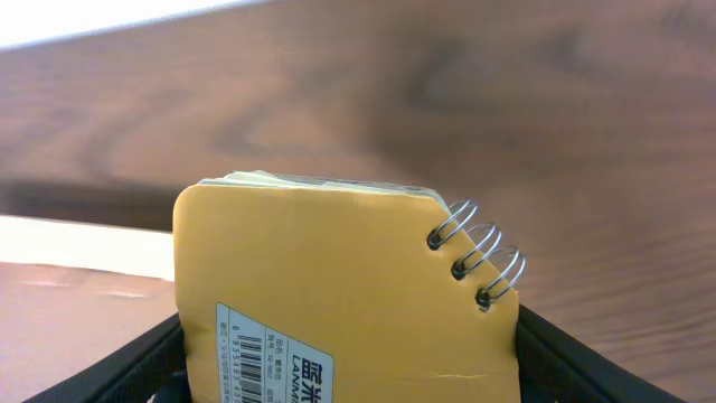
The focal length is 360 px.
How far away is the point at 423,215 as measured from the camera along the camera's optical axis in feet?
0.23

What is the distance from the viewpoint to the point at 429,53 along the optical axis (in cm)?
23.2

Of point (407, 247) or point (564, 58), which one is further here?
point (564, 58)

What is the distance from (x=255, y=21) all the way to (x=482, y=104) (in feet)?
0.53

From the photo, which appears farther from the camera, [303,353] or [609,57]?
[609,57]

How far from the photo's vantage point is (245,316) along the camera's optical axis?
75 mm

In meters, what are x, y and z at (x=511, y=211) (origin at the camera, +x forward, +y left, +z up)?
(0.221, -0.096, -0.007)

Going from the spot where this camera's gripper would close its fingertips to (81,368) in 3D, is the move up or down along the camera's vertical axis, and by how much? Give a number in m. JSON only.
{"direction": "down", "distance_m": 0.056}

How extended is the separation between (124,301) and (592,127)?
302 millimetres

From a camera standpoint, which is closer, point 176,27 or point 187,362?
point 187,362

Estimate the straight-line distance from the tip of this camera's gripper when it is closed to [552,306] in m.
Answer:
0.17

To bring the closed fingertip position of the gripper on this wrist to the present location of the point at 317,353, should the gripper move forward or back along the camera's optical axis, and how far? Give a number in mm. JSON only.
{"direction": "back", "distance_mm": 20}

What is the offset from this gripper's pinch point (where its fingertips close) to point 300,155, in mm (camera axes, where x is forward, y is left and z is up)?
(141, 35, 64)

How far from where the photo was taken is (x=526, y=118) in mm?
223

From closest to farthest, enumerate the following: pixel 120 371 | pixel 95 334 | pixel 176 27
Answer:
1. pixel 120 371
2. pixel 95 334
3. pixel 176 27

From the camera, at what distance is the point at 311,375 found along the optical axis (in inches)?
2.94

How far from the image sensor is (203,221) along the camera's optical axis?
7.5 centimetres

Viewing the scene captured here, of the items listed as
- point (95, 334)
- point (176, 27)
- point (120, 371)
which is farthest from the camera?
point (176, 27)

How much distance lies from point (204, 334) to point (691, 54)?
295 mm

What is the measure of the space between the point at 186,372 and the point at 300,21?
0.737ft

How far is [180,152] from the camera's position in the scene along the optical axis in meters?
0.24

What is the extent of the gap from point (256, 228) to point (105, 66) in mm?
258

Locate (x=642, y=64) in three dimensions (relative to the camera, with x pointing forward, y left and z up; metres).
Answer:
(0.218, -0.175, 0.082)

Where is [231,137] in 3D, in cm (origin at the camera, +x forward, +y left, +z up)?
(24.2, 8.2, 4.2)

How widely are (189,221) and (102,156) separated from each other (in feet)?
0.75

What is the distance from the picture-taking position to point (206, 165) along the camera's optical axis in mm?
242

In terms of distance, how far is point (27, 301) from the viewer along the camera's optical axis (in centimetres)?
22.7
